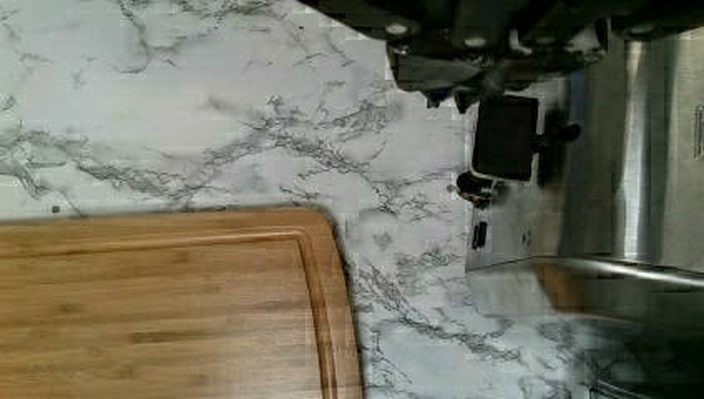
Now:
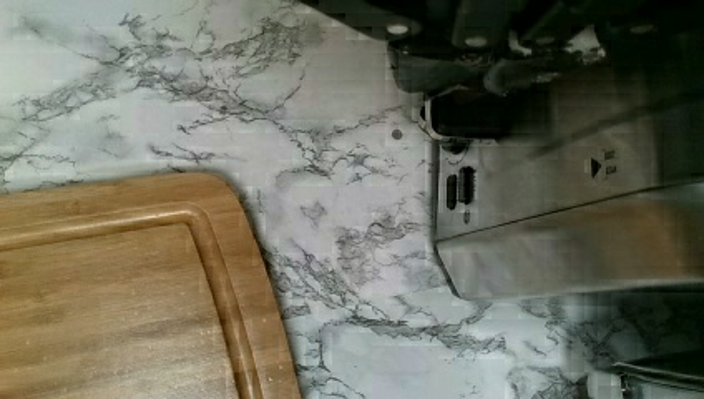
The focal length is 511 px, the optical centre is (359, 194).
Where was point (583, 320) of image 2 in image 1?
[590, 348]
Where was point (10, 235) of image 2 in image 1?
[194, 237]
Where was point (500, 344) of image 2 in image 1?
[516, 356]
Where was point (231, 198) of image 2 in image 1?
[325, 226]
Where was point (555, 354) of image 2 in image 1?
[561, 371]
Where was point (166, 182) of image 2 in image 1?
[287, 211]
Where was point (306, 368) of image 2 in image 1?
[366, 348]
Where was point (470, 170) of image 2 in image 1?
[484, 224]
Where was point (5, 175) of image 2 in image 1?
[192, 198]
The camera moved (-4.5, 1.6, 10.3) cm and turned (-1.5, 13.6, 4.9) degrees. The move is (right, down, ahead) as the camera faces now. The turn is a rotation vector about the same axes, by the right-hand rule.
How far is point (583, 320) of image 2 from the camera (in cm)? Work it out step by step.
In image 1: (590, 348)
Lens distortion: small
Without the rotation = (590, 348) rotated by (1.5, -13.6, -4.9) degrees = (465, 309)
Parallax in x = 465 - 583 = -118 px
Pixels from centre = 465 - 359 = 106 px
Depth = (focal length · move right - pixels from centre · move ahead) / parallax = (511 · (-4.5) - 106 · 10.3) / (-118) = (-2299.5 - 1091.8) / (-118) = -3391.3 / (-118) = 28.7 cm
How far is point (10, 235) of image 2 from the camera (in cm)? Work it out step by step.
In image 1: (194, 237)
Lens distortion: small
Without the rotation = (194, 237) rotated by (1.5, -13.6, -4.9) degrees = (51, 249)
Parallax in x = 51 - 10 = 41 px
Pixels from centre = 51 - 359 = -308 px
Depth = (focal length · move right - pixels from centre · move ahead) / parallax = (511 · (-4.5) - (-308) · 10.3) / 41 = (-2299.5 - (-3172.4)) / 41 = 872.9 / 41 = 21.3 cm
